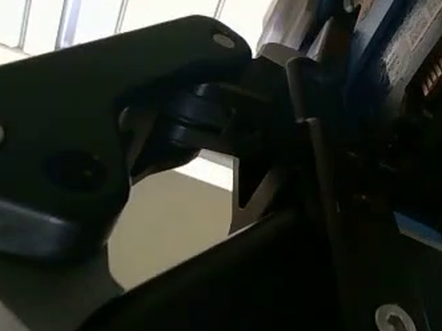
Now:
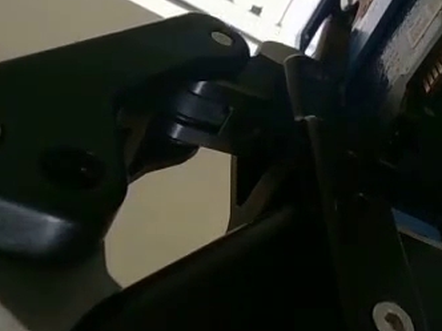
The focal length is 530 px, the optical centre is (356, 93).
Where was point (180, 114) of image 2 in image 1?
on the gripper
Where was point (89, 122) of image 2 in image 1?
on the gripper
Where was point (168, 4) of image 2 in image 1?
hidden
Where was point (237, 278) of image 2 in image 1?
on the gripper
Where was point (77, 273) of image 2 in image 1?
on the gripper
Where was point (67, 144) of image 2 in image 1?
on the gripper
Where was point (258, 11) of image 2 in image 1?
hidden
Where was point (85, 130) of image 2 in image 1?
on the gripper
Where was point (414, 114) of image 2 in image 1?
moved
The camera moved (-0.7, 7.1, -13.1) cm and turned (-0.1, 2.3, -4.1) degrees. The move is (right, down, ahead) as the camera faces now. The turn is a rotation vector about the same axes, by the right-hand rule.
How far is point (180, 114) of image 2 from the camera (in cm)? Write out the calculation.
Match in image 1: it moves with the camera, so can't triangulate
Depth ≈ 10.3 cm
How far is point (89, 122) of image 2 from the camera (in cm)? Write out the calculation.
Match in image 1: it moves with the camera, so can't triangulate
Depth ≈ 7.5 cm
